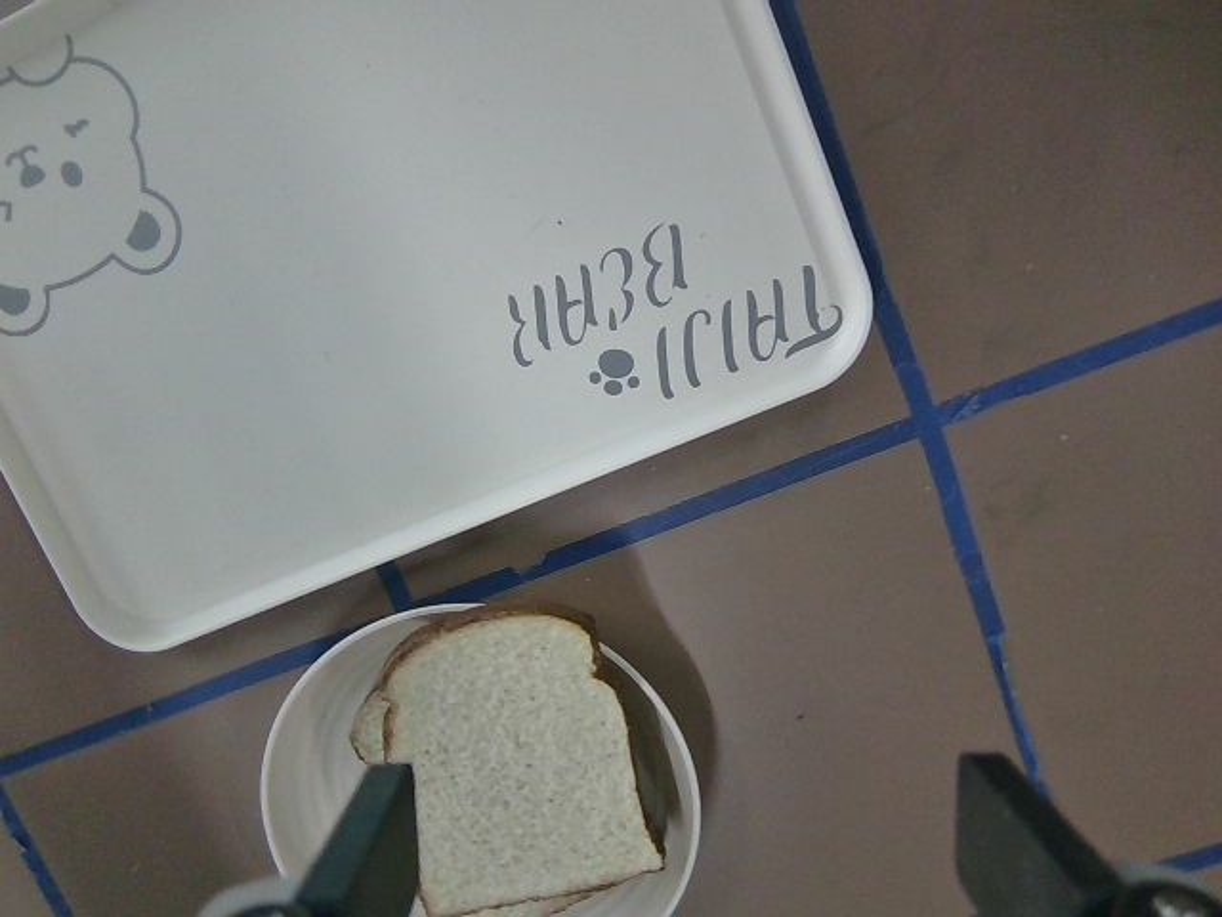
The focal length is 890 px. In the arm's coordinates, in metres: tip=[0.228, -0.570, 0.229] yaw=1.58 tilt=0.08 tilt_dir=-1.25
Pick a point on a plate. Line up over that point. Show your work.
Plate: pixel (312, 768)
Going straight down, the gripper lands at: (681, 518)
Error right in the image ~ -0.172 m
Error up in the image ~ -0.115 m
Image right, in the arm's axes = (cos(yaw), sin(yaw)) = (cos(1.58), sin(1.58)) = (-0.009, 1.000)
Image up, in the arm's axes = (-sin(yaw), cos(yaw)) = (-1.000, -0.009)
Move = error right * image right + error up * image up = -0.172 * (-0.009, 1.000) + (-0.115) * (-1.000, -0.009) = (0.117, -0.171) m
New position = tip + move = (0.228, -0.570) + (0.117, -0.171) = (0.345, -0.741) m
Distance to move = sqrt(0.117**2 + (-0.171)**2) = 0.207 m
Lined up before the move (within 0.02 m)? 0.207 >= 0.02, so no
